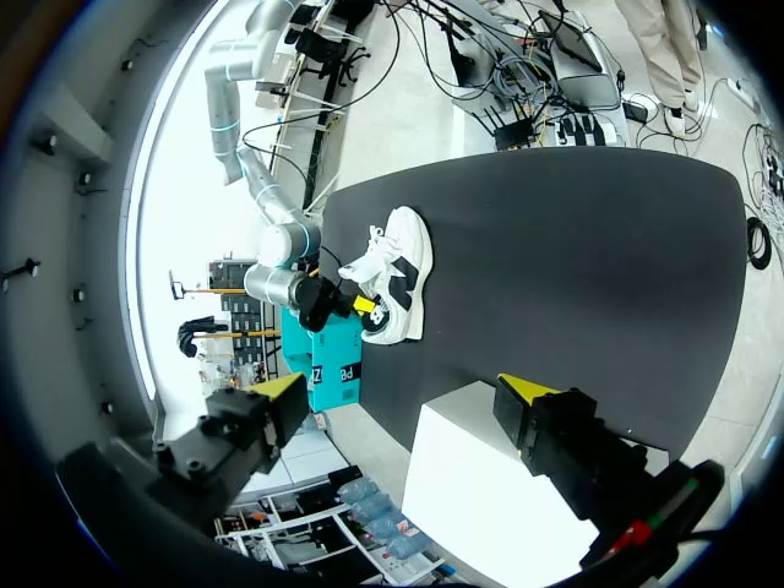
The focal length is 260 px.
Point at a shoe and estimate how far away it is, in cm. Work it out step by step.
Location: (393, 270)
Edges: (378, 227), (400, 340)
Apparent span = √((400 − 378)² + (340 − 227)²) = 115 px
Real span ≈ 23.8 cm
Distance from the camera = focal length × real span ÷ apparent span = 260 × 23.8 ÷ 115 = 53.8 cm
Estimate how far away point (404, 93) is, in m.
1.788
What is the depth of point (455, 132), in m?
1.412
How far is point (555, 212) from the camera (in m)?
0.315
